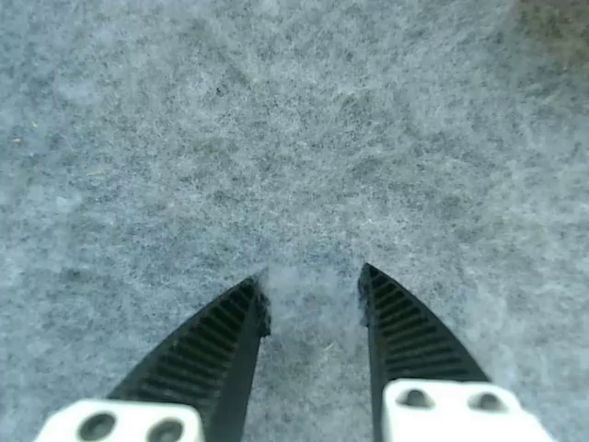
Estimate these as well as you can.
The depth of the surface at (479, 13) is 131mm.
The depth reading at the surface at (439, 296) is 129mm.
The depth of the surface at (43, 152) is 138mm.
